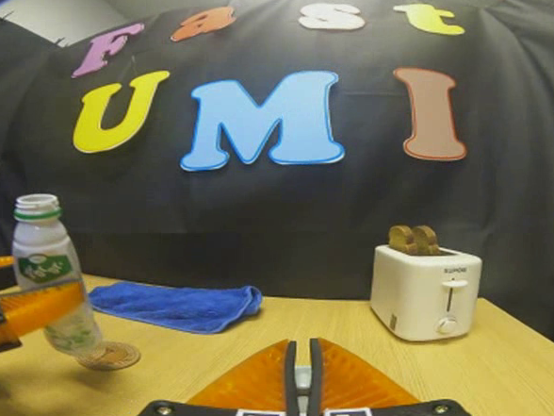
Give an estimate of the distance between the spot at pixel (150, 412) and the spot at pixel (444, 305).
A: 0.940 m
B: 0.429 m
B
If I'm looking through this camera, how far away is the spot at pixel (281, 249)?
A: 0.139 m
B: 0.381 m
C: 0.230 m
D: 0.632 m
D
The spot at pixel (444, 305) is how far from the camera?
A: 0.353 m
B: 0.586 m
A
The spot at pixel (176, 99) is how far from the camera?
A: 0.329 m
B: 0.077 m
C: 0.678 m
D: 0.159 m
C
Find the depth of the spot at pixel (265, 255).
A: 1.274 m
B: 0.639 m
B
The spot at pixel (302, 160) and the spot at pixel (150, 412): which one is nearer to the camera?
A: the spot at pixel (150, 412)
B: the spot at pixel (302, 160)
A
In the actual world, the spot at pixel (176, 99) is how far from the spot at pixel (265, 255)?
A: 2.274 m
B: 1.090 m
C: 0.523 m
D: 0.251 m
C
